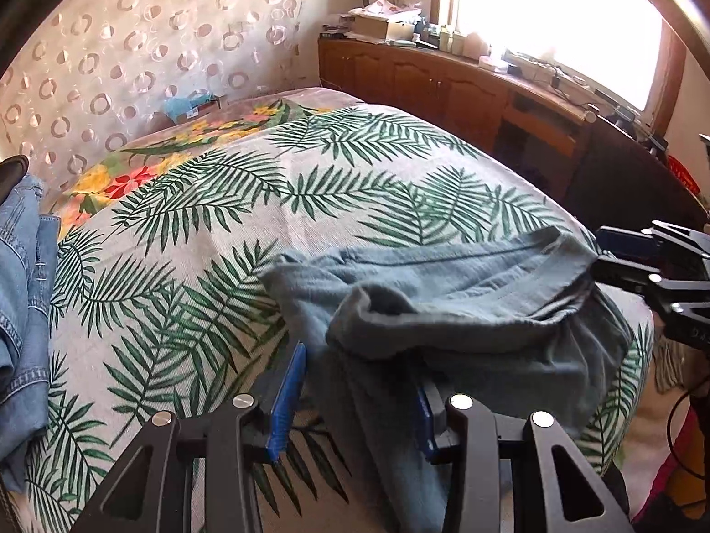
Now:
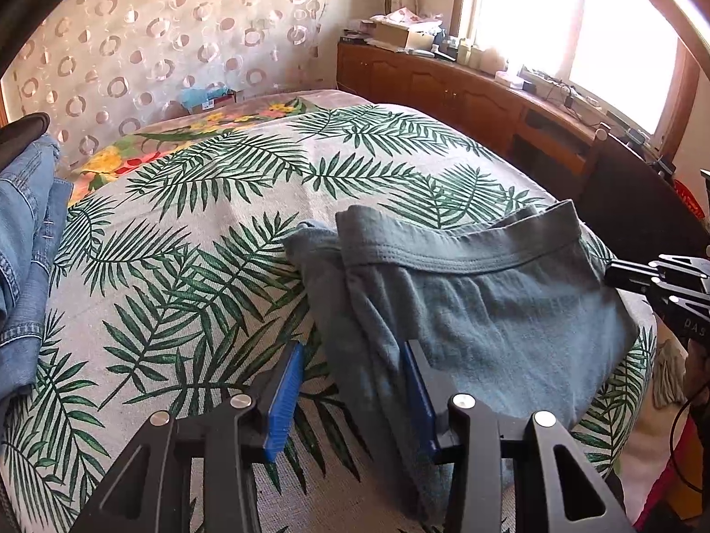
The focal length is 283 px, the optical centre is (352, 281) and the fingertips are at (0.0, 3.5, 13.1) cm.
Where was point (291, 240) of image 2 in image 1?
[266, 276]
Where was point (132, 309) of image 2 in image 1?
[128, 350]
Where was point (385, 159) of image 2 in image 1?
[364, 168]
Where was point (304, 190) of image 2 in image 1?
[282, 213]
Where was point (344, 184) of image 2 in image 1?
[322, 202]
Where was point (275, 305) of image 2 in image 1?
[260, 341]
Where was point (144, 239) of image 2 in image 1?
[133, 277]
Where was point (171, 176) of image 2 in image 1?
[153, 206]
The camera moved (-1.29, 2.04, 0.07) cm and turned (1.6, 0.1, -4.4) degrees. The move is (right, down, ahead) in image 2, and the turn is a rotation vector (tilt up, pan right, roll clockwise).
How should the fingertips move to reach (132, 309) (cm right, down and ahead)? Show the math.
Match in image 1: (128, 350)
Lens distortion: too large to triangulate
Estimated depth: about 13.8 cm
Right of the camera: about -13.8 cm
Down from the camera: about 1.7 cm
From the fingertips = (right, down, depth) - fingertips = (-13.8, 1.7, 13.8) - (0.0, 3.5, 13.1) = (-13.8, -1.8, 0.7) cm
Between the fingers? no
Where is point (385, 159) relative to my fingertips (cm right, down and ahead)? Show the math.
Match in image 1: (364, 168)
Lens distortion: too large to triangulate
Estimated depth: about 25.7 cm
Right of the camera: about 3.2 cm
Down from the camera: about -12.0 cm
From the fingertips = (right, down, depth) - fingertips = (3.2, -12.0, 25.7) - (0.0, 3.5, 13.1) = (3.2, -15.5, 12.6) cm
Between the fingers? no
